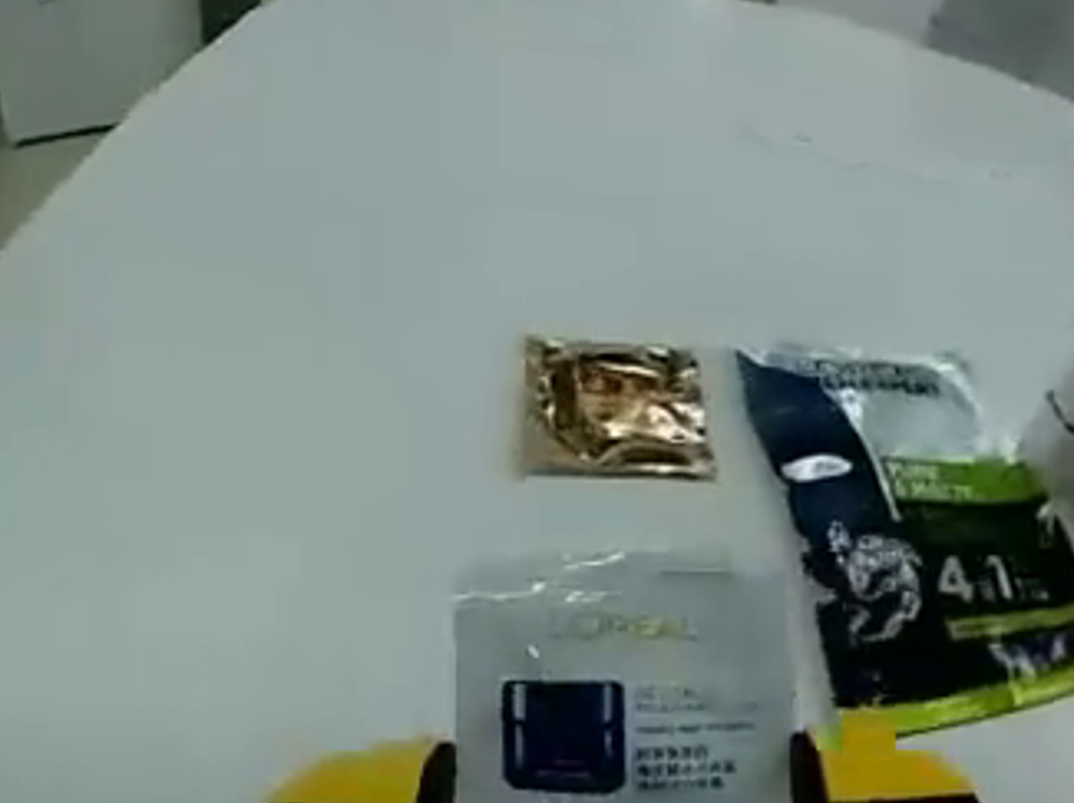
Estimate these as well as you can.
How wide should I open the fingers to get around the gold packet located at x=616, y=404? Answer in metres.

About 0.063 m

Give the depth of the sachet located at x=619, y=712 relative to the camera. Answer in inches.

About 4.3 in

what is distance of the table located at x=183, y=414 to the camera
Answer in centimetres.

About 20.7 cm

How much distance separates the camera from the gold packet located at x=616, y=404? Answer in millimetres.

About 240 mm

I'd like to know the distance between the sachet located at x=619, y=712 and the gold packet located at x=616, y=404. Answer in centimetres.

About 14.1 cm

